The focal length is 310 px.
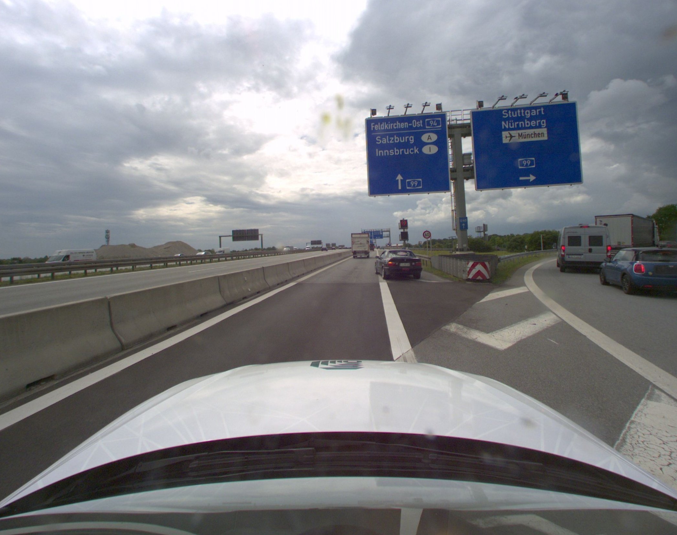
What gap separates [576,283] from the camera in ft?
40.3

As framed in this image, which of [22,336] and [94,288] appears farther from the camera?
[94,288]

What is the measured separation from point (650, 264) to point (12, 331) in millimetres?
14071

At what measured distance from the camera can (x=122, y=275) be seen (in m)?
19.7

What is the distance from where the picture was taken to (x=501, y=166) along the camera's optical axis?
70.2 ft

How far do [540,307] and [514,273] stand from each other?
957cm

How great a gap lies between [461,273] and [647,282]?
18.4 ft

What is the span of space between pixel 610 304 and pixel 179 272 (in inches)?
895

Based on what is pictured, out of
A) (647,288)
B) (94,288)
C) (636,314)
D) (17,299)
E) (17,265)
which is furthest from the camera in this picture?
(17,265)

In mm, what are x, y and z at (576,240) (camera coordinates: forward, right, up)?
(17688, 13249, 1528)

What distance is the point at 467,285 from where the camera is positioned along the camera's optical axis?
38.0 feet

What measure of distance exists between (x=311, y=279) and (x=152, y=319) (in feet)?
31.3

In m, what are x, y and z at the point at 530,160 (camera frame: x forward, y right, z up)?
(21.23, 13.11, 7.22)

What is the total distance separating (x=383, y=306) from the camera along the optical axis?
7.81m

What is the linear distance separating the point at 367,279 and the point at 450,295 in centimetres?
538

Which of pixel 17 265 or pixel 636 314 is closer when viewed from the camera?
pixel 636 314

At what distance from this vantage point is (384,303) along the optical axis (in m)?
8.59

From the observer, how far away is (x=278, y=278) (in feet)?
43.4

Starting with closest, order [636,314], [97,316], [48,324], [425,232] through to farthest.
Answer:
[48,324] → [97,316] → [636,314] → [425,232]

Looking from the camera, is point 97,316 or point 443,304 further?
point 443,304

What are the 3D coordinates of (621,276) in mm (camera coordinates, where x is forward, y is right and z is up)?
(10456, 9167, -247)

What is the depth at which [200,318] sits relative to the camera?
272 inches

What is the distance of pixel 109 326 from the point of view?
4806mm
